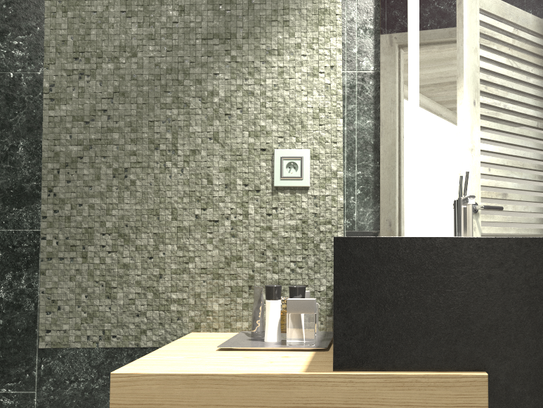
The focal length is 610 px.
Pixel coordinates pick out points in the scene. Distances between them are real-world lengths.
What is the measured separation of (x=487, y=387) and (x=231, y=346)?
2.49 feet

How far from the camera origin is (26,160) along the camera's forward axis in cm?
230

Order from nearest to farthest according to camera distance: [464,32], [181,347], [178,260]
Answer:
[181,347]
[464,32]
[178,260]

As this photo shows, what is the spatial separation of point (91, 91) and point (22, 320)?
82 cm

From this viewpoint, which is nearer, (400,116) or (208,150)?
(400,116)

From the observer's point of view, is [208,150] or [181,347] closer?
[181,347]

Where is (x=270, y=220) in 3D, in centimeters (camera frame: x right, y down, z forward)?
(0, 6, 214)

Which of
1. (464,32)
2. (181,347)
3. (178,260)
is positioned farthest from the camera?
(178,260)

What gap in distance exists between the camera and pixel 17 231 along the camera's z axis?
7.50ft

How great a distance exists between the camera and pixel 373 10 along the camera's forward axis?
2.12m

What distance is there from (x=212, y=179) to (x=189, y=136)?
17 centimetres

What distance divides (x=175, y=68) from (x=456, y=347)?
4.52 feet

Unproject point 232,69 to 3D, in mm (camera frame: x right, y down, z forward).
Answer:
(-131, -466, 2193)

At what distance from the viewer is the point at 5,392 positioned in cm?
226

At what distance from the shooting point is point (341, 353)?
1.47 metres

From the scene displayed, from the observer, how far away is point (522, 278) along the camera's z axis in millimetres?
1403

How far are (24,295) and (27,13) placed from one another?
3.23ft

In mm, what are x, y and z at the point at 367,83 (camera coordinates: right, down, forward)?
(334, -419, 2113)

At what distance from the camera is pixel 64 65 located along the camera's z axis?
229cm

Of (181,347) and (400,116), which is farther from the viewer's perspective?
(400,116)

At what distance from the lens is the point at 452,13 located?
2.03 m

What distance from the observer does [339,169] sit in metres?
2.11

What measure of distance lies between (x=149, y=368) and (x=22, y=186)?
3.37ft
